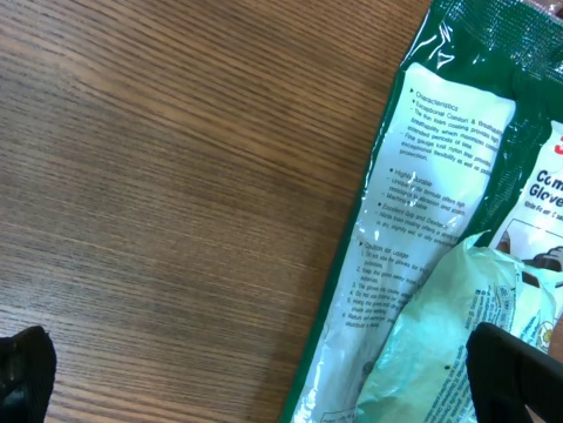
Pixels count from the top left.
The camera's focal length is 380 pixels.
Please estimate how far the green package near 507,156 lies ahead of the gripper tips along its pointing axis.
About 9.0 centimetres along the axis.
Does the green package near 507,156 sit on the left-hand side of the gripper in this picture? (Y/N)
N.
